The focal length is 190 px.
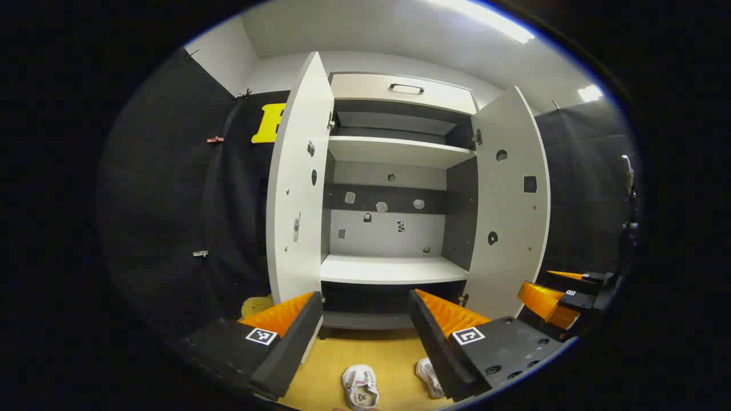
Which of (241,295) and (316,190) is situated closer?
(316,190)

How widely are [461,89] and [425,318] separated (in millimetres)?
781

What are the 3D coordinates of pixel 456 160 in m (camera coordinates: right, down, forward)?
(0.339, -0.192, 0.597)

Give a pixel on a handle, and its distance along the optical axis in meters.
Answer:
[406,88], 0.481 meters

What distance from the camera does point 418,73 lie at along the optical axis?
93.9 cm

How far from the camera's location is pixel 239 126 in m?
0.813

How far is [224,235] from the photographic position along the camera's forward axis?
773 millimetres

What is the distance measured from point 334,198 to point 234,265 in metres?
0.726

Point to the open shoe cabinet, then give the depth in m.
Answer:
(394,269), 0.538 m

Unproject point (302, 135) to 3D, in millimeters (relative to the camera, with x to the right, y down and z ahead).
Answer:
(-110, -144, 292)

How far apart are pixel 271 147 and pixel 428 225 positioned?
2.894 ft

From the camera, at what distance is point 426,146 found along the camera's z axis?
509mm

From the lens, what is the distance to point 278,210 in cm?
24.2

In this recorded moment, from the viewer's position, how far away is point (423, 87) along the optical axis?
0.481 metres

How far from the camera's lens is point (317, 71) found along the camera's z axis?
0.271 metres

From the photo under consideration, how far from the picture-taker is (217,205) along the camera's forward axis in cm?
76.2

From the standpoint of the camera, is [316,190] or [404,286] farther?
[404,286]

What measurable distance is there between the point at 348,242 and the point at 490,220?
20.84 inches
